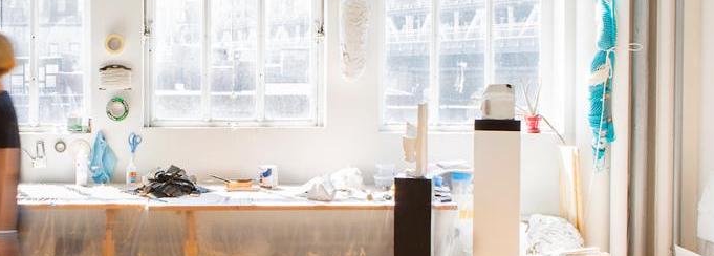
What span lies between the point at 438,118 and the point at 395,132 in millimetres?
301

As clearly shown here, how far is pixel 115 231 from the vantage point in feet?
19.4

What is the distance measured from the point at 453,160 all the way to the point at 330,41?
39.1 inches

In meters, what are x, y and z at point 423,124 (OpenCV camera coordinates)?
(0.32, -0.02, 5.82)

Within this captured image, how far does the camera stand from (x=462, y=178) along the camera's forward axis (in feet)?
20.8

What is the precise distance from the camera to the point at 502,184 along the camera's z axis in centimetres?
579

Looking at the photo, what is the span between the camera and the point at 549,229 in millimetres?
6783

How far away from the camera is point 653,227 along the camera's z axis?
695cm

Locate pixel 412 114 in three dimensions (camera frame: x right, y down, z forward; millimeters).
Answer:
(319, -76, 7020)

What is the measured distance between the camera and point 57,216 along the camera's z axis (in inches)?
232

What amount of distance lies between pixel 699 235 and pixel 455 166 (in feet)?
4.57

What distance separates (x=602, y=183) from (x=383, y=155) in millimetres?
1224

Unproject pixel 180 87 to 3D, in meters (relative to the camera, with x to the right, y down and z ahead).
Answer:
(-1.04, -0.24, 6.87)

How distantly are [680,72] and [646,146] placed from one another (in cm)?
45

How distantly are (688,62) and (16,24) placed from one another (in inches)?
151

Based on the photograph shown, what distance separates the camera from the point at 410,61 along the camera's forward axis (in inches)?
278

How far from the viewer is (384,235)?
6099 millimetres

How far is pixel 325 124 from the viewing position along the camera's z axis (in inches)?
270
